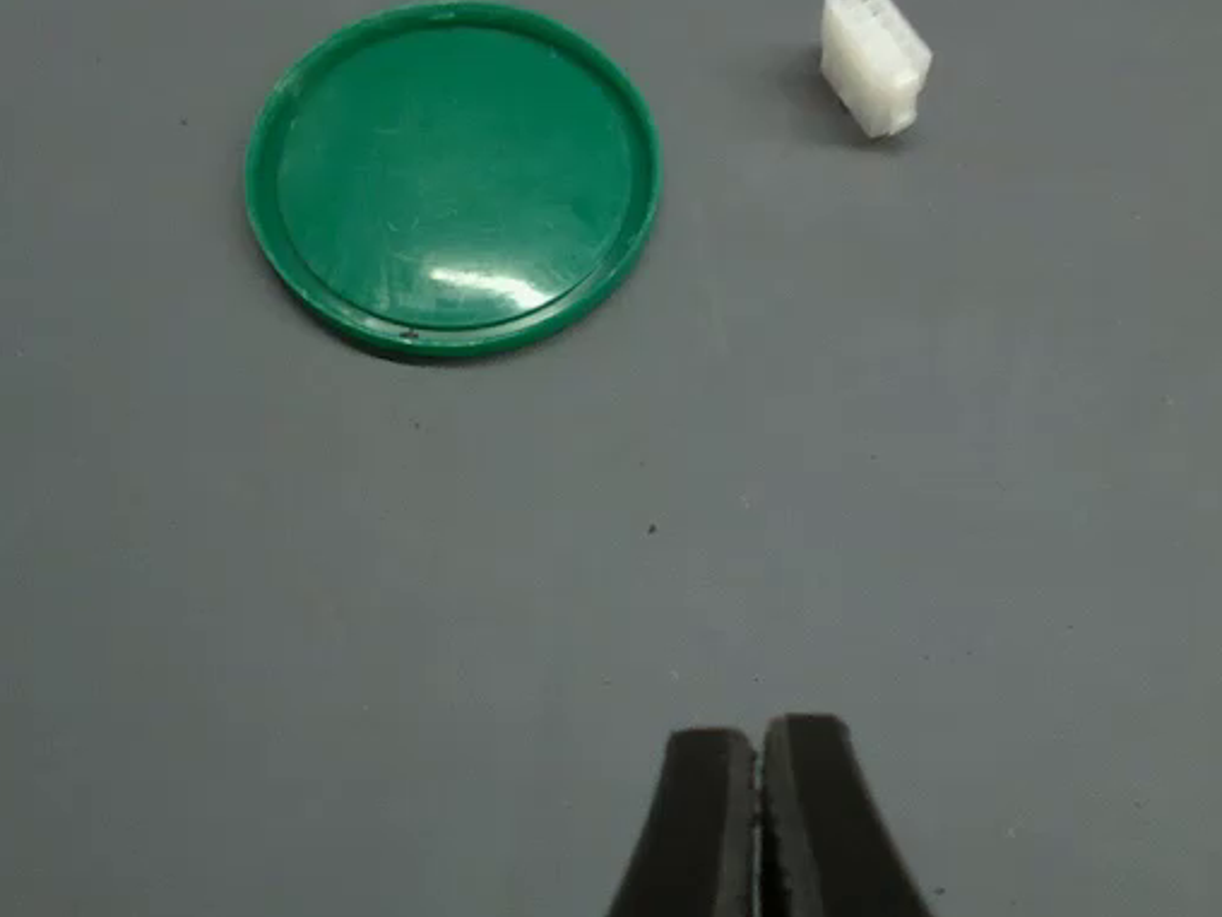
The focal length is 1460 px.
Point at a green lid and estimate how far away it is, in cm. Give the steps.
Position in the image: (455, 162)
Endpoints: (246, 179), (660, 179)
Apparent size = 660 − 246 = 414 px
Physical size ≈ 8.7 cm
Depth = focal length × physical size ÷ apparent size = 1460 × 8.7 ÷ 414 = 30.7 cm
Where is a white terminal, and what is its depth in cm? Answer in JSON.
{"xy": [876, 61], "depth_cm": 31.1}
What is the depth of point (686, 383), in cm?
30.2
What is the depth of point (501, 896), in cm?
26.2
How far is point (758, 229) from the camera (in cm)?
31.8
